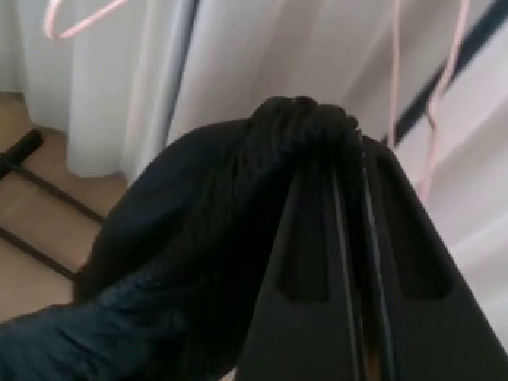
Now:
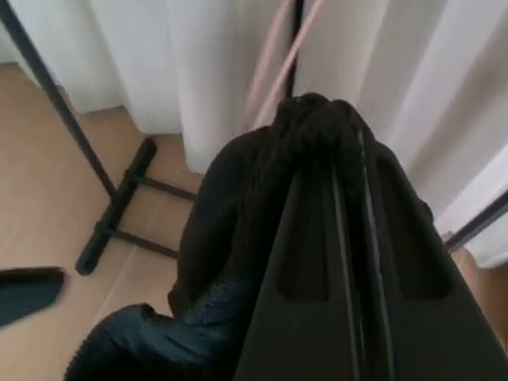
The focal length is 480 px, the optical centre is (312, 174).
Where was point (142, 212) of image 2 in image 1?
[4, 198]
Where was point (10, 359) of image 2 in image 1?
out of view
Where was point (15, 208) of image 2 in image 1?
out of view
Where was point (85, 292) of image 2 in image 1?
out of view
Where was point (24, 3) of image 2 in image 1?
out of view
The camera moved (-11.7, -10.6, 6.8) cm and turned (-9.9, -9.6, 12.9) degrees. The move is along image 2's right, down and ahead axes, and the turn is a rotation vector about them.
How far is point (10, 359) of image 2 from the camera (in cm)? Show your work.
Same point in image 1: out of view, so can't triangulate
Estimated depth ≈ 106.9 cm
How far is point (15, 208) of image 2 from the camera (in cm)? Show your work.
Same point in image 1: out of view, so can't triangulate
Estimated depth ≈ 122.6 cm
